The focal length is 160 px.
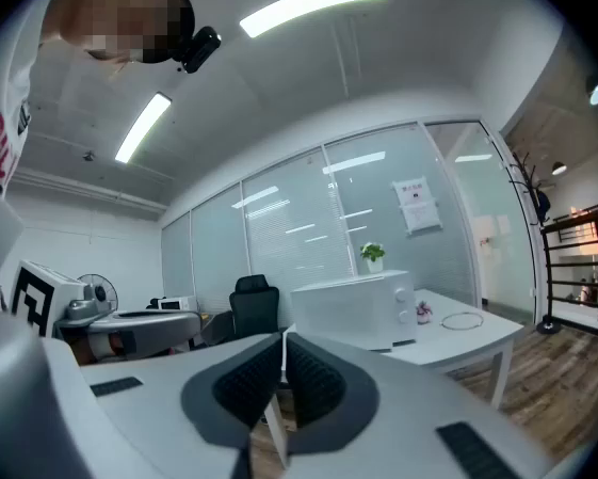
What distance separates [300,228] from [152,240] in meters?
3.09

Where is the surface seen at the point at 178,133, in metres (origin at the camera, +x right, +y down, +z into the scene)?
(-2.041, -1.887, 2.107)

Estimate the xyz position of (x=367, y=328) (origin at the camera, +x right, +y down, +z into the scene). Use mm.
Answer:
(245, 307, 496)

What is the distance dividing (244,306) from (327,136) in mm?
2070

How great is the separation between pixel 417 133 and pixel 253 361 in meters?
2.17

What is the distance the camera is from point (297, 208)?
166.8cm

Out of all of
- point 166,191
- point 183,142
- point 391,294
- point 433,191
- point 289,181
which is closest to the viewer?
point 391,294

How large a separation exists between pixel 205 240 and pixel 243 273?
2.855 feet

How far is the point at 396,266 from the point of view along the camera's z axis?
126.9 cm

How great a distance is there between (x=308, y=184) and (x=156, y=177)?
3.24 m

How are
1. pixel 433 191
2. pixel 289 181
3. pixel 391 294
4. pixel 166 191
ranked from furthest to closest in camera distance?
pixel 166 191 → pixel 289 181 → pixel 433 191 → pixel 391 294

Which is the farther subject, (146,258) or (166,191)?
(166,191)

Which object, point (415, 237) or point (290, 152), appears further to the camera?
point (290, 152)

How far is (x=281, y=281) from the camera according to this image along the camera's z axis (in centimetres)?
160.1

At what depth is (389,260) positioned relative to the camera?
1.29 m

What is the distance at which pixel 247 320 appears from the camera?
1.42m

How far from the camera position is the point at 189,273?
2.15 m

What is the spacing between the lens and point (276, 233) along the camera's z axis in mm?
1708

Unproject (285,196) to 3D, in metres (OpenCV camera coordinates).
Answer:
(-0.149, -0.472, 1.743)

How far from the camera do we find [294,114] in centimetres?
190.1

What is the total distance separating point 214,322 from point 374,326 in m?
1.47

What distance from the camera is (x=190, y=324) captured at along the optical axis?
116 millimetres

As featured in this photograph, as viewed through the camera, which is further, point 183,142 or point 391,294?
point 183,142
